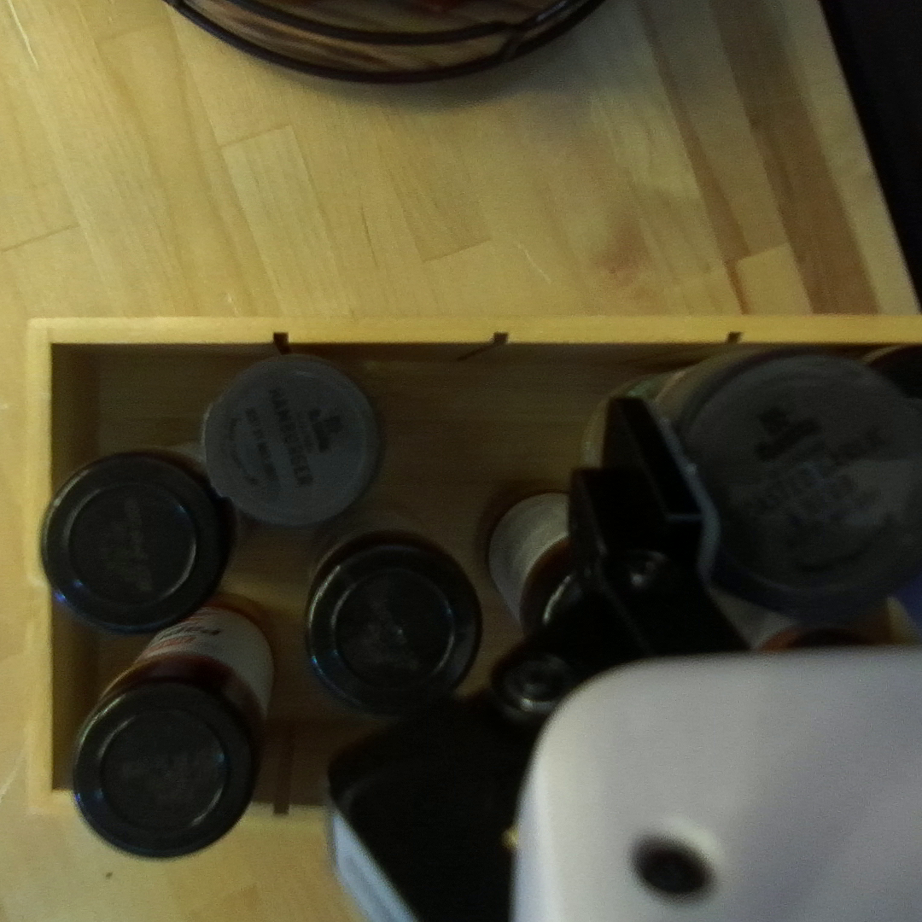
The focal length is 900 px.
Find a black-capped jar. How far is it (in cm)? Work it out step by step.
Position in the image: (142, 523)
Endpoints: (41, 541), (232, 541)
Size in the image = 232 - 41 = 191 px
Real size ≈ 4.3 cm
Distance from the camera = focal length × real size / size in the image = 900 × 4.3 / 191 = 20.3 cm
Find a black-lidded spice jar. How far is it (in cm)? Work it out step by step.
Position in the image: (170, 738)
Endpoints: (93, 711), (260, 738)
Size in the image = √((260 - 93)² + (738 - 711)²) = 169 px
Real size ≈ 4.0 cm
Distance from the camera = focal length × real size / size in the image = 900 × 4.0 / 169 = 21.3 cm
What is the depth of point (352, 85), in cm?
33.1
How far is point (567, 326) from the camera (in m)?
0.241
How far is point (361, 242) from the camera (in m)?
0.333
